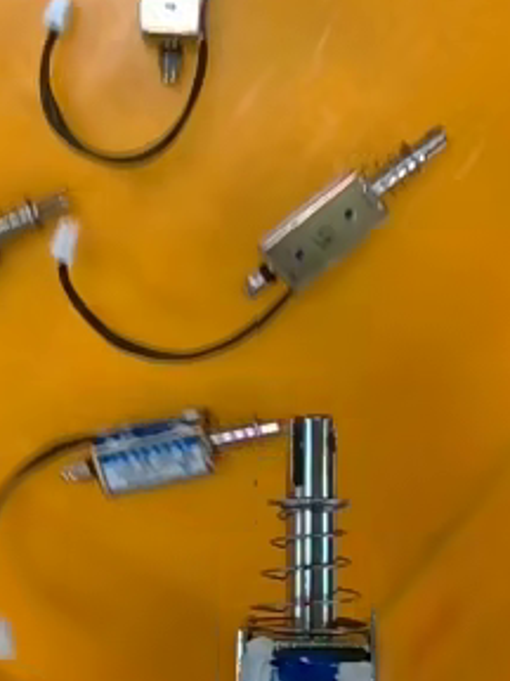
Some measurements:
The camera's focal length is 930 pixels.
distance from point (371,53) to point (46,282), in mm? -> 100 mm.
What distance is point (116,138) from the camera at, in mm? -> 232 mm.
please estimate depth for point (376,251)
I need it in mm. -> 241 mm.
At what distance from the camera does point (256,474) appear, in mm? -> 256 mm.
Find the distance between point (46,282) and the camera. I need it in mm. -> 241 mm.
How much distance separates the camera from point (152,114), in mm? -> 230 mm.
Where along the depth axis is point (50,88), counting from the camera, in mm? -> 223 mm.
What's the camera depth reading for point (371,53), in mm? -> 228 mm.
